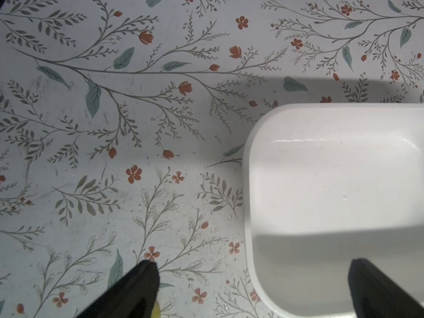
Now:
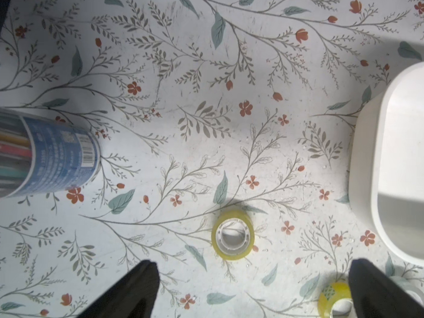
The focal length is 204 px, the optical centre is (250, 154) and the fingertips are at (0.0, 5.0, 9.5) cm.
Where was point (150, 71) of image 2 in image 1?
[15, 155]
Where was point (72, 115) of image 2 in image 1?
out of view
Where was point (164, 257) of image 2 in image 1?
out of view
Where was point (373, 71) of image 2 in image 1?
[263, 110]
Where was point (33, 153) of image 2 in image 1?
out of view
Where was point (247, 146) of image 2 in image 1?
[140, 215]
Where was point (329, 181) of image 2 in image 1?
[237, 231]
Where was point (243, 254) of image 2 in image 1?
out of view
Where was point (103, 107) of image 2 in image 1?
out of view
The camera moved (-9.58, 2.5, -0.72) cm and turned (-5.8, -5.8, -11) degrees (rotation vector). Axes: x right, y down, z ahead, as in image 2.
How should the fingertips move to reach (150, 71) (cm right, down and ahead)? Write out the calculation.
Match in image 1: (15, 155)
Lens distortion: small
Without the rotation = (15, 155) rotated by (5.8, 5.8, 11) degrees = (61, 96)
Parallax in x = 61 - 150 = -89 px
Pixels from centre = 61 - 250 = -189 px
Depth = (focal length * move right - pixels from centre * move ahead) / parallax = (204 * (-9.58) - (-189) * (-0.72)) / (-89) = (-1954.32 - 136.08) / (-89) = -2090.4 / (-89) = 23.5 cm
Right of the camera ~ -11.6 cm
Down from the camera ~ -8.9 cm
Offset = (right, down, depth) - fingertips = (-11.6, -8.9, 23.5) - (0.0, 5.0, 9.5) = (-11.6, -13.9, 14.0) cm
Between the fingers? no
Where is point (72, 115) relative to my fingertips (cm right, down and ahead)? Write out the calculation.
Match in image 1: out of view, so can't triangulate
Depth by eye ~ 22.9 cm
Right of the camera ~ -20.1 cm
Down from the camera ~ -4.1 cm
Offset = (right, down, depth) - fingertips = (-20.1, -4.1, 22.9) - (0.0, 5.0, 9.5) = (-20.1, -9.1, 13.4) cm
Between the fingers? no
